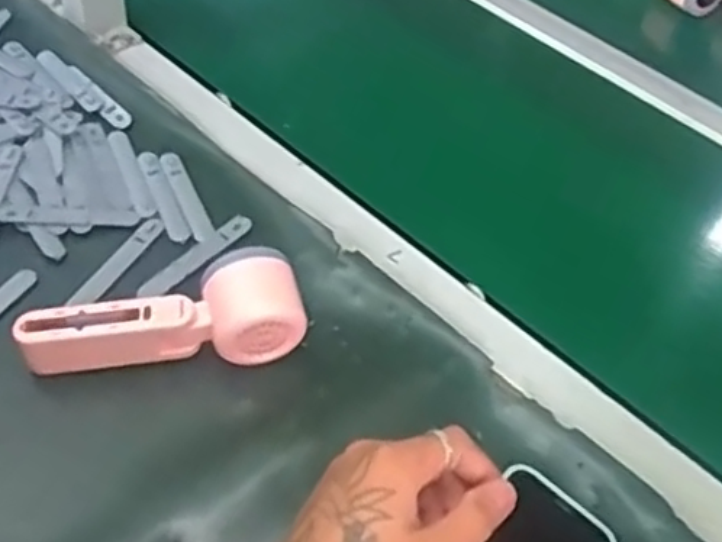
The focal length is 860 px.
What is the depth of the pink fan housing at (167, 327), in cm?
53.2
